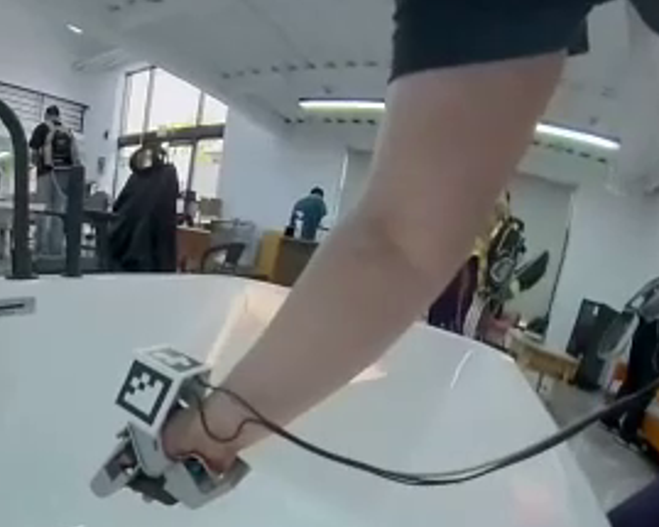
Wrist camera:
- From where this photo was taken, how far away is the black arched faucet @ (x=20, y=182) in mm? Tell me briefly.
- Depth: 411 mm.
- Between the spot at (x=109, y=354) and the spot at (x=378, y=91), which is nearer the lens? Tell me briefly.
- The spot at (x=109, y=354) is closer.
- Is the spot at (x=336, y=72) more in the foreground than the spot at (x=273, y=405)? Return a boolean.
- False
